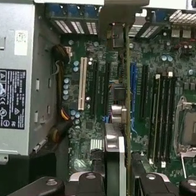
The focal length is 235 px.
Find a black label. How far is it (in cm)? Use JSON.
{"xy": [2, 98], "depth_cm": 25.1}
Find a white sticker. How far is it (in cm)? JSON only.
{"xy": [21, 42], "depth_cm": 24.9}
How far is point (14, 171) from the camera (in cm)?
25.3
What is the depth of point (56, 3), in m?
0.245
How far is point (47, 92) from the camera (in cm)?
33.5
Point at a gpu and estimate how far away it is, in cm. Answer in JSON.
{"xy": [115, 160], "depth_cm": 13.0}
